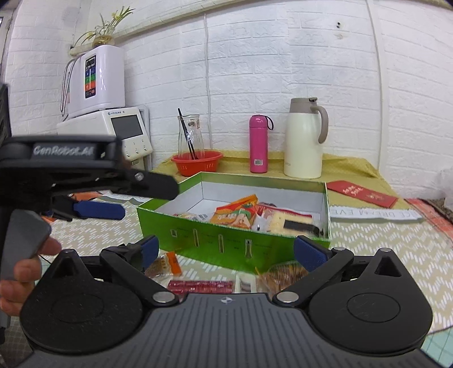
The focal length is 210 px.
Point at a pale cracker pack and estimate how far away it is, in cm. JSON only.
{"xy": [294, 222], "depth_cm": 26.4}
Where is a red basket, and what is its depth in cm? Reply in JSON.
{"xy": [197, 163], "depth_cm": 67.1}
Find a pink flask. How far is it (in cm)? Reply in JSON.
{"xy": [258, 144], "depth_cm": 70.1}
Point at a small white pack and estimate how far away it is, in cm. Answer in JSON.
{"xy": [246, 283], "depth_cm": 23.5}
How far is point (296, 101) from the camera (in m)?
0.607
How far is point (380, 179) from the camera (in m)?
0.619
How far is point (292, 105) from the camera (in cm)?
62.5
